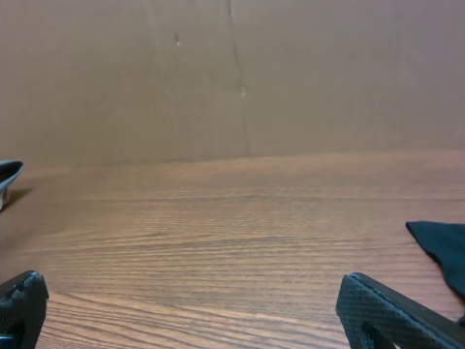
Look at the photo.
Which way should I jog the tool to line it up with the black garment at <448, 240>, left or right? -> right
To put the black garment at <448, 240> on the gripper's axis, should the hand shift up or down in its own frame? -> down
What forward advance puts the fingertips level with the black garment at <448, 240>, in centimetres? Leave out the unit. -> 20
